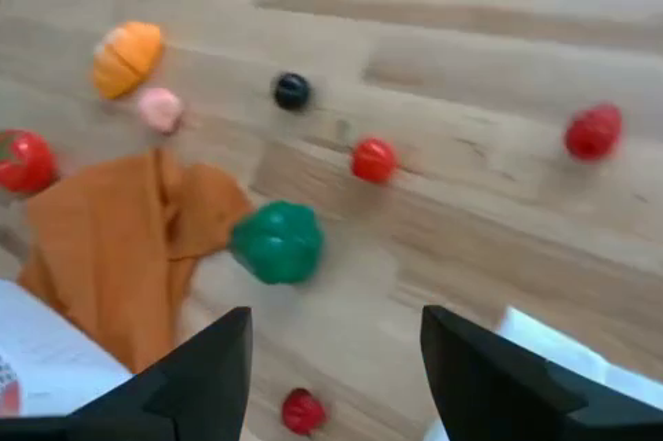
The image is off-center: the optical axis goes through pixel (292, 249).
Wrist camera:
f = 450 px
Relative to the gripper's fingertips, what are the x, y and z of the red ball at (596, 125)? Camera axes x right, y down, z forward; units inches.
4.9, -2.9, 3.6
